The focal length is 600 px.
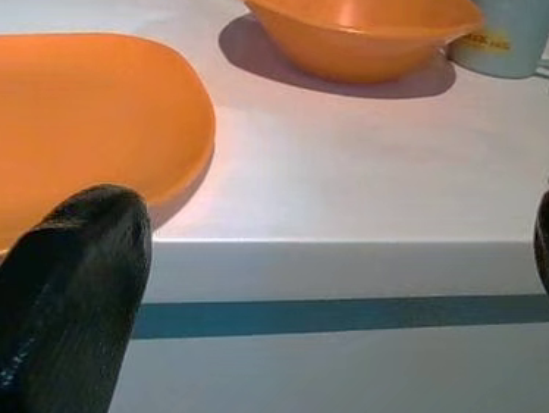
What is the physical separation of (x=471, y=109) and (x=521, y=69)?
0.095 m

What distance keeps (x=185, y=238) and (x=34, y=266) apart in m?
0.180

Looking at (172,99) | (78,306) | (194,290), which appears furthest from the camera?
(172,99)

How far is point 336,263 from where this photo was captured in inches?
10.51

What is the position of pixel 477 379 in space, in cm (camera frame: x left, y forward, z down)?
(-12.0, 35.2, 10.2)

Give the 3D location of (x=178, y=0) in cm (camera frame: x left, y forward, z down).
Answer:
(9.0, 54.4, -19.2)

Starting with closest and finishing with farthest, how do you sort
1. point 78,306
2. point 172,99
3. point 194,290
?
1. point 78,306
2. point 194,290
3. point 172,99

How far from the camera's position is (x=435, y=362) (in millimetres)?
338

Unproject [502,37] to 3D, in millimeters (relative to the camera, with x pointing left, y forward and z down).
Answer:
(-178, 445, -131)

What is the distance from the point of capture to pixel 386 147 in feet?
1.112

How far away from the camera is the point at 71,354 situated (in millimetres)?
71

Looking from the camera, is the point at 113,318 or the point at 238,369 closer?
the point at 113,318

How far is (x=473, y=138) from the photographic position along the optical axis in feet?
1.190

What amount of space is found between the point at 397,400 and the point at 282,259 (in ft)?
0.480

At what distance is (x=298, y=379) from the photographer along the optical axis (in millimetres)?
332

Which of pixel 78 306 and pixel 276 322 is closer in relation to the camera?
pixel 78 306

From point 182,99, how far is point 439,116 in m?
0.169

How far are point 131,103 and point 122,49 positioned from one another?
6.3 cm

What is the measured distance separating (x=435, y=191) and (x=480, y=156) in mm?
59

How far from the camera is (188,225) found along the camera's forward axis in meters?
0.257

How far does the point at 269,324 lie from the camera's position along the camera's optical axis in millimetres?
302

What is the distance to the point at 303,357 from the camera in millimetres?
322

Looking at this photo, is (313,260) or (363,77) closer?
(313,260)
